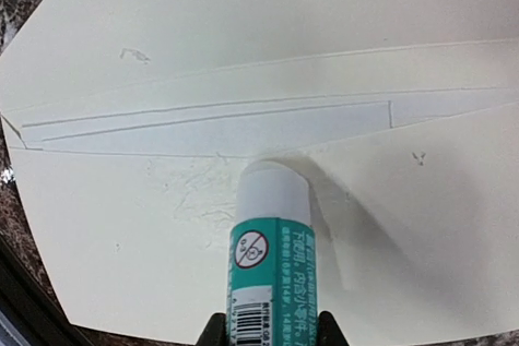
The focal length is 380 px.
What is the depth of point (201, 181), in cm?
12.2
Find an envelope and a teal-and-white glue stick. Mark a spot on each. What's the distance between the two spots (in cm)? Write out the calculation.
Envelope: pixel (407, 74), depth ≈ 10.3 cm
Teal-and-white glue stick: pixel (271, 307), depth ≈ 7.7 cm
Difference in the image plane ≈ 6.8 cm
Depth difference = 10.3 − 7.7 = 2.6 cm
Distance = √(difference in the image plane² + depth difference²) = √(6.8² + 2.6²) = 7.3 cm
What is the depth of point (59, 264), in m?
0.15
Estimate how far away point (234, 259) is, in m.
0.09
